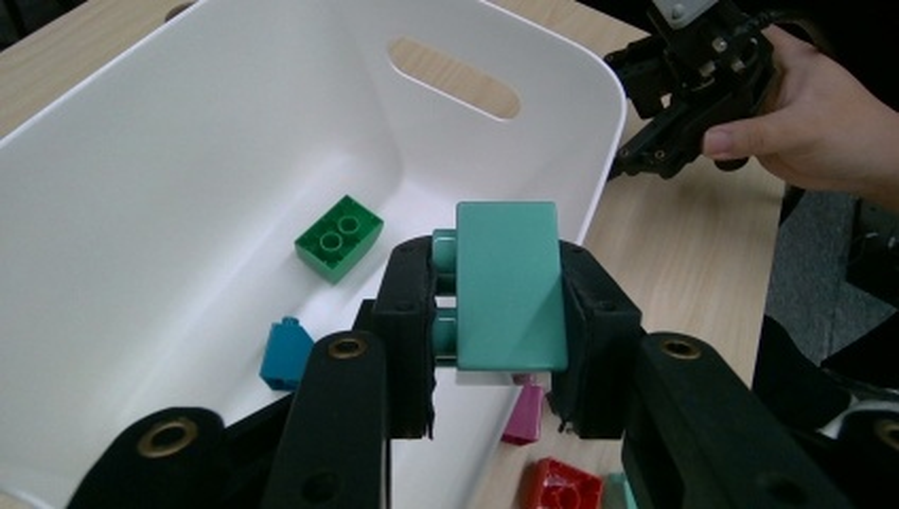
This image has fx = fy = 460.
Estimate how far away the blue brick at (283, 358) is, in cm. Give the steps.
Real size ≈ 4.0 cm
Edge pixels: (274, 389), (296, 321)
Size in pixels = sqrt((296 - 274)^2 + (389 - 321)^2) = 71 px
Depth = focal length * real size / size in pixels = 460 * 4.0 / 71 = 25.9 cm
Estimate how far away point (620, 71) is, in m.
0.314
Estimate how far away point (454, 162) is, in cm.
30.8
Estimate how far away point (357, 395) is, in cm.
6.1
